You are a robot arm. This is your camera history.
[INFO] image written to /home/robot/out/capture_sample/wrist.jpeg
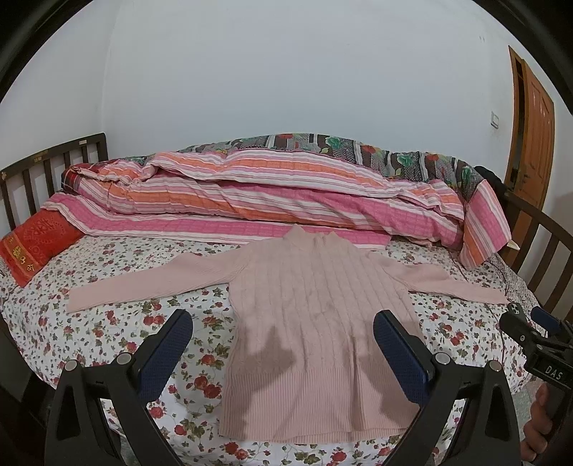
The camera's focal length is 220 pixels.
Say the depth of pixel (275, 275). 473mm
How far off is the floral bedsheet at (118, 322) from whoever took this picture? 296mm
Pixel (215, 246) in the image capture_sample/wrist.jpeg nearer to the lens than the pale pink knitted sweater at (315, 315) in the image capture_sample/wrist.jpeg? no
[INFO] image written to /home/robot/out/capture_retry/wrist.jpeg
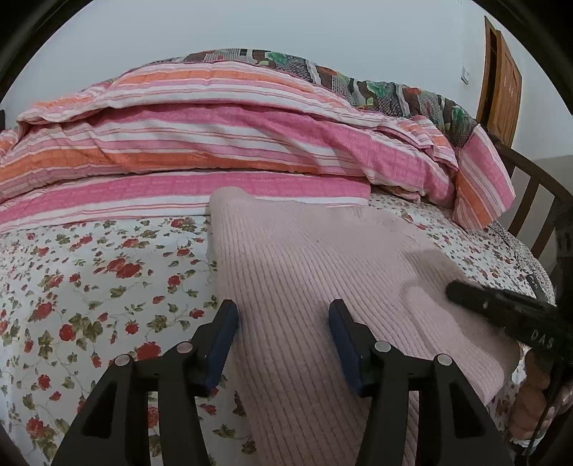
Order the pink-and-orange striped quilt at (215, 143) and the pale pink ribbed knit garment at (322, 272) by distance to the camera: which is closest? the pale pink ribbed knit garment
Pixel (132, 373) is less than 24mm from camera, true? no
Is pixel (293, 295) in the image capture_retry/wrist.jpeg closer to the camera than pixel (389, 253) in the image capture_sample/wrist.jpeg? yes
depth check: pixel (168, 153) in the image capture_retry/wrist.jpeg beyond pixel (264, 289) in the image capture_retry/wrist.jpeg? yes
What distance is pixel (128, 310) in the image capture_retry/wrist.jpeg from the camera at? 137mm
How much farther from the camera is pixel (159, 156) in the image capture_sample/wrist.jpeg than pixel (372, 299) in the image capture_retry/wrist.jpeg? 453mm
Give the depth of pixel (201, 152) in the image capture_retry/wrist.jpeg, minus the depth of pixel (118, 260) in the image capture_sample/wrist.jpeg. -146mm
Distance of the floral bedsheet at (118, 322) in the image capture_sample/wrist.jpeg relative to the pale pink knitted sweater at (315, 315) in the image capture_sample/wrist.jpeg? 359mm
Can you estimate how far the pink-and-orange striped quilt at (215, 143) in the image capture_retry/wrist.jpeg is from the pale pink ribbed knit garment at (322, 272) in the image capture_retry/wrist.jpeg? 263mm
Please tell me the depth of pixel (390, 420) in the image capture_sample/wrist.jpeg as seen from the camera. 214mm
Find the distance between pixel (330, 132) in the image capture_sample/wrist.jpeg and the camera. 743mm
